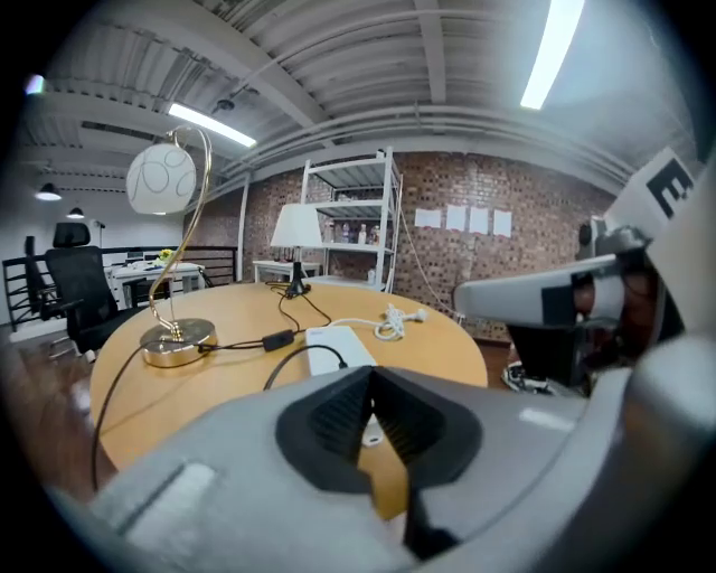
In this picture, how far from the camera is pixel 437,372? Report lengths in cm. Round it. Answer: Approximately 24 cm
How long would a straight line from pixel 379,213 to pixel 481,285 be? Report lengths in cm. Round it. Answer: Approximately 172 cm
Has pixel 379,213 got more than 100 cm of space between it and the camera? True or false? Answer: True
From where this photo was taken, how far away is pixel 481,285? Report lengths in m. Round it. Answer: Approximately 0.08 m
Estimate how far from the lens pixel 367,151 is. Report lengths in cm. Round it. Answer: Approximately 179 cm
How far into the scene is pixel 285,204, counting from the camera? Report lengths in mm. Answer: Approximately 2301 mm
